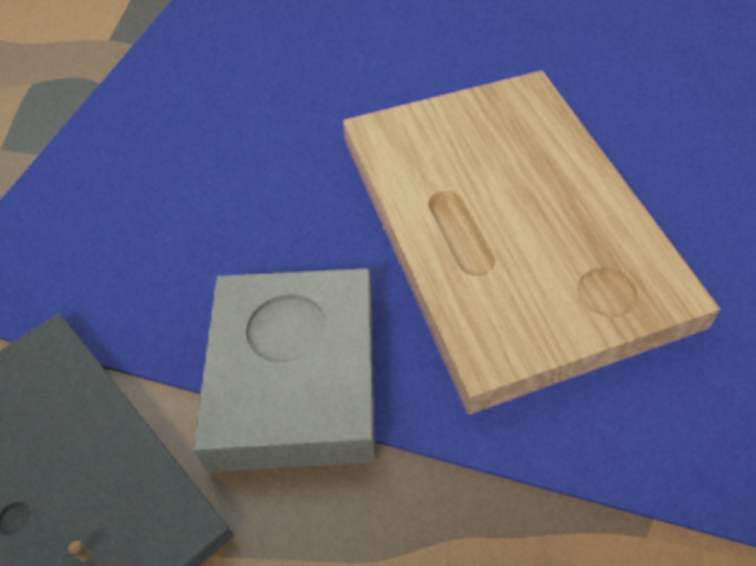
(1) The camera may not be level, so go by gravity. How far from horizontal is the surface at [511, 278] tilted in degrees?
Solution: 0
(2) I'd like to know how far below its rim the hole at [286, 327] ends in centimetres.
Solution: 0.4
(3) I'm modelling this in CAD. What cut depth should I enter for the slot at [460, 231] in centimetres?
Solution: 0.9
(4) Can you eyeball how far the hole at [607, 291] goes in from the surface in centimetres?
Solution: 0.5
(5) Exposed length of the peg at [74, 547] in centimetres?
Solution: 1.0
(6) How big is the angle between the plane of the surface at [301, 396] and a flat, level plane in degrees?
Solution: 0
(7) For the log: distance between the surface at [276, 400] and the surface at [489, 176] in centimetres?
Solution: 15.6
